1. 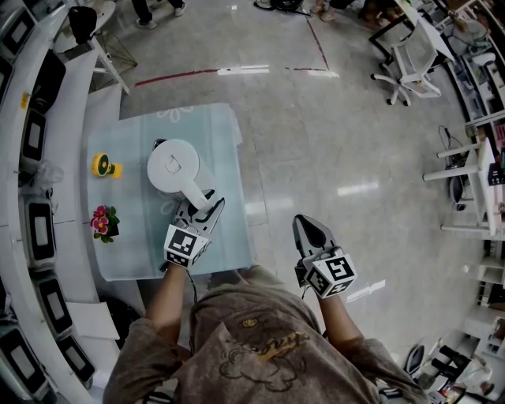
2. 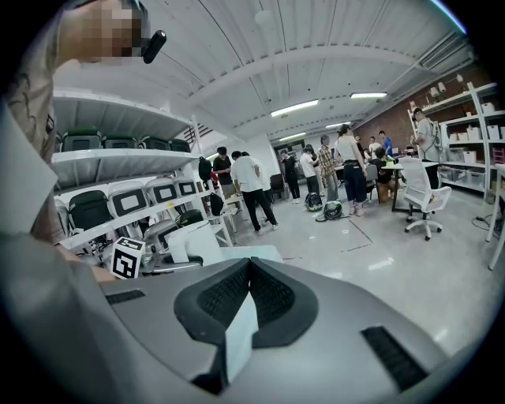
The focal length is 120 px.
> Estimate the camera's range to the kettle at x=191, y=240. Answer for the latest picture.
27 centimetres
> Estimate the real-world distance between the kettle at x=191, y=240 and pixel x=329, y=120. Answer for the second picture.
665 centimetres
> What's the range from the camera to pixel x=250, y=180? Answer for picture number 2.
210 centimetres
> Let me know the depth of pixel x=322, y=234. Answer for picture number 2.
161 centimetres
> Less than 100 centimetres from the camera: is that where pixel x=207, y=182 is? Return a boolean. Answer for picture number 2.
False
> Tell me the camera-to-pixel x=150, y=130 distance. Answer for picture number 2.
95 centimetres
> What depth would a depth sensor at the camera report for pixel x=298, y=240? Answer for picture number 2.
166 centimetres
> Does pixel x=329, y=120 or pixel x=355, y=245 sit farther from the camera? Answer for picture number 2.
Pixel x=329, y=120
